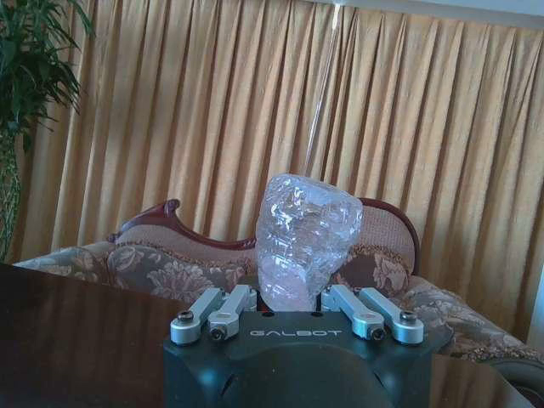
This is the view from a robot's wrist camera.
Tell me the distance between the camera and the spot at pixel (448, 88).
2.25 metres.
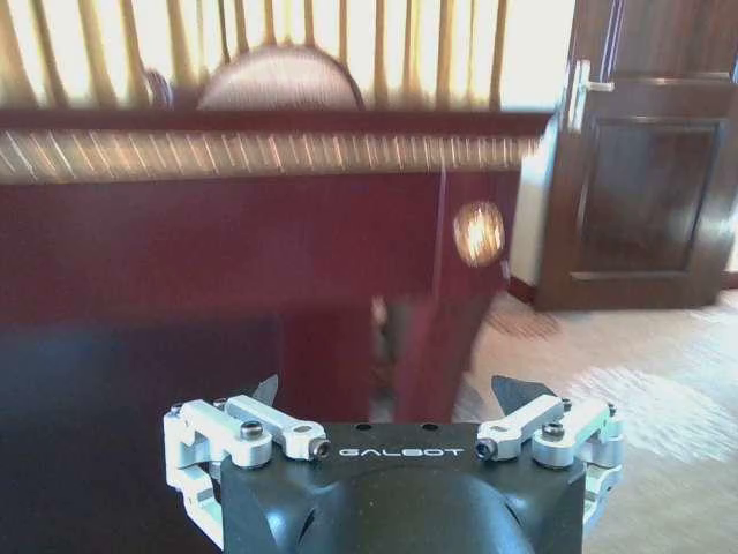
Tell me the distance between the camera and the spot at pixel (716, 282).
1.96 metres.
